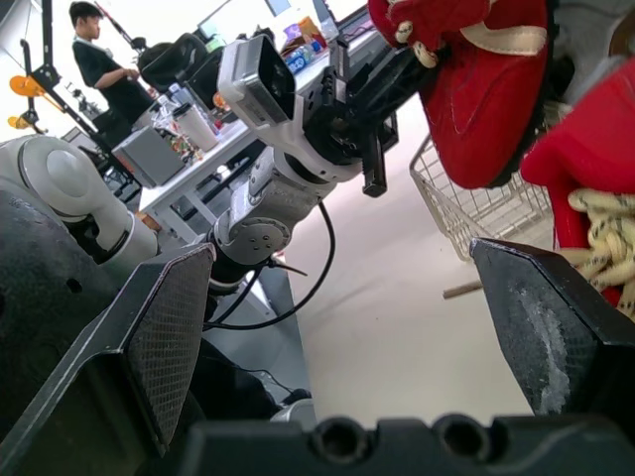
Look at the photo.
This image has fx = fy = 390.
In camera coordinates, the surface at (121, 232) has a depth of 325 millimetres.
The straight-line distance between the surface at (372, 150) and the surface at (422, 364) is 166 millimetres.
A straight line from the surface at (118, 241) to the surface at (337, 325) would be 206 millimetres long.
